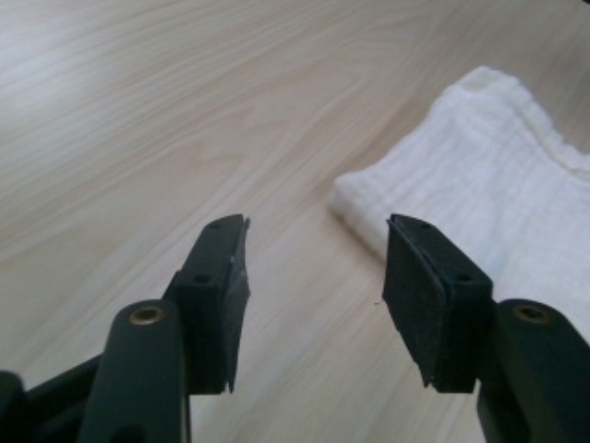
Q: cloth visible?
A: Yes.
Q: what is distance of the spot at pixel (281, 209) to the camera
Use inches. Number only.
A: 8.1
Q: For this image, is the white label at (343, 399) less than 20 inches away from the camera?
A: No white label visible.
